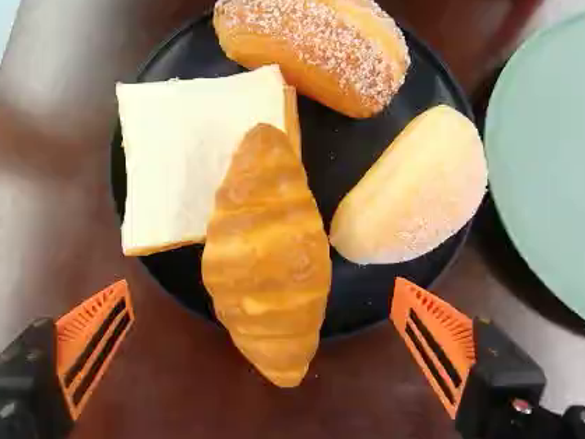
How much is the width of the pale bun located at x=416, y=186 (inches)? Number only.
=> 2.5
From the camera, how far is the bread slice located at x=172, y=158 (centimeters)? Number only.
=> 20.9
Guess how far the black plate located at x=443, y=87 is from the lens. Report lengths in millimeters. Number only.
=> 246
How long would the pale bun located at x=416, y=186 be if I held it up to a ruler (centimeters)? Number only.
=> 10.3
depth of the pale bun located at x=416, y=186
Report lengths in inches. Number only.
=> 7.3
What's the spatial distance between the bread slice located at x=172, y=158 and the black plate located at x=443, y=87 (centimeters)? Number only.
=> 20.3
